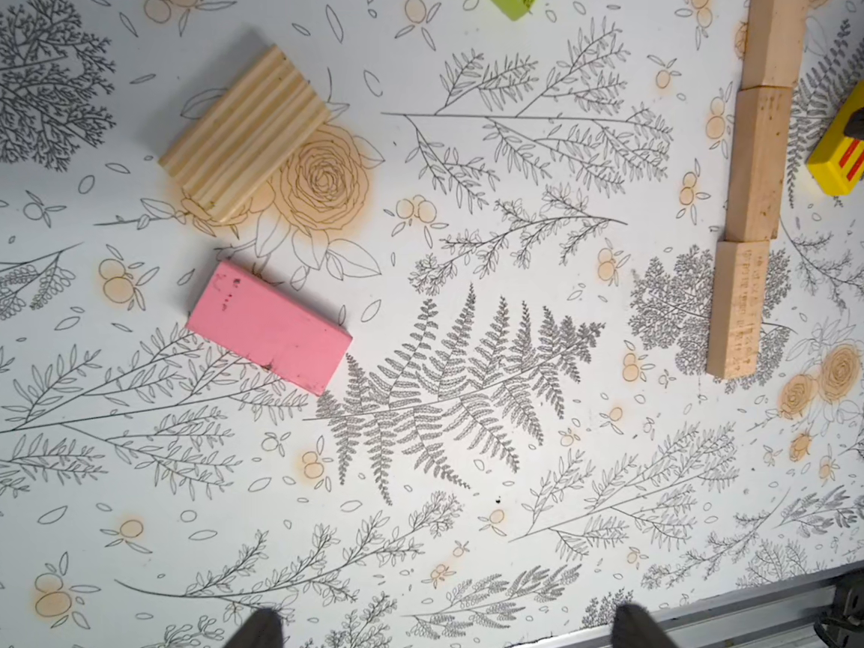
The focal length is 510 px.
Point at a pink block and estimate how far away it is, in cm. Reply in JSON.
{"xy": [246, 315], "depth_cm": 20.2}
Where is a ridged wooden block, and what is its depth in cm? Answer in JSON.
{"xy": [270, 112], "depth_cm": 18.9}
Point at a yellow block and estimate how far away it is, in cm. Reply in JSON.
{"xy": [840, 159], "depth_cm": 29.1}
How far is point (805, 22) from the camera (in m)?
0.261
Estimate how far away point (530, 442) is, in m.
0.278
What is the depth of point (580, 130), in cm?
24.8
